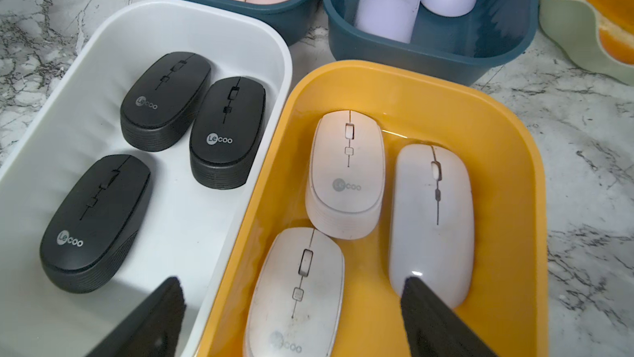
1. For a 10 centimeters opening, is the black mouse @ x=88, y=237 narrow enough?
yes
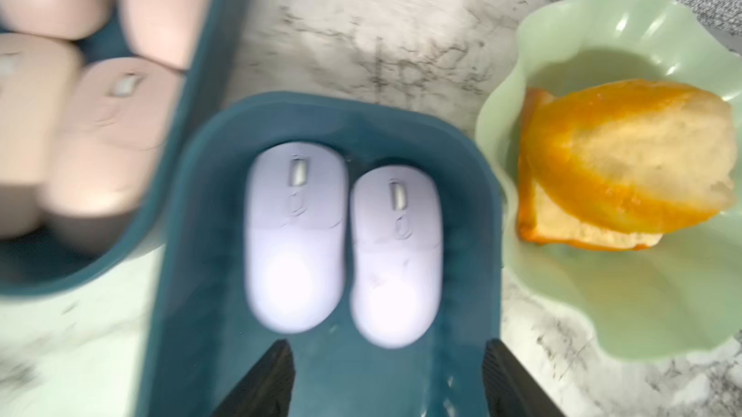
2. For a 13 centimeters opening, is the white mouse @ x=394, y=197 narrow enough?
yes
